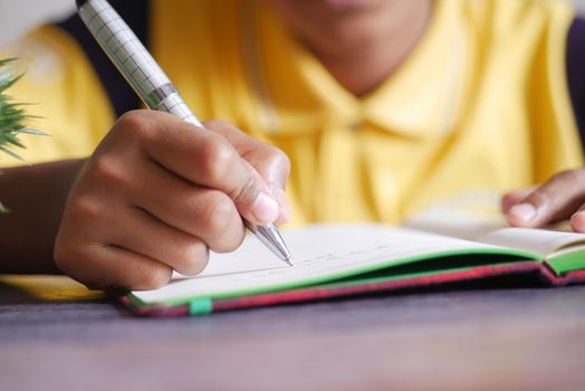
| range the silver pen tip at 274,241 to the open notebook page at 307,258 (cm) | 1.8 |
